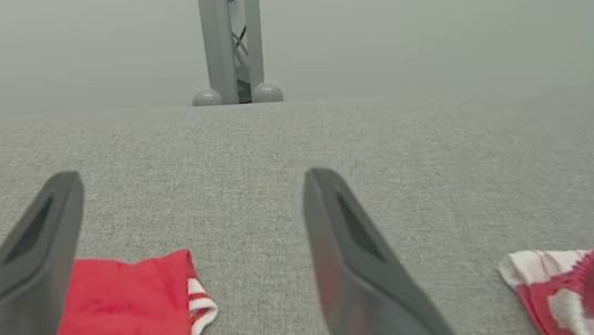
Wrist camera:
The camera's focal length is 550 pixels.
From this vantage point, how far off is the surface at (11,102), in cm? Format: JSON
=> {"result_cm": 67.7}
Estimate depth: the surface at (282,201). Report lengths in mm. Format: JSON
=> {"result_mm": 289}
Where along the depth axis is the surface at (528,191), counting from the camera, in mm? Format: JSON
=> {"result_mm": 298}
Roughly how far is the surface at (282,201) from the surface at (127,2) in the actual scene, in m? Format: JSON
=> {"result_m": 0.439}
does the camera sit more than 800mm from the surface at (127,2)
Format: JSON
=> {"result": false}
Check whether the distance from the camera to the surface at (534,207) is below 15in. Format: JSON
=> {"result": true}
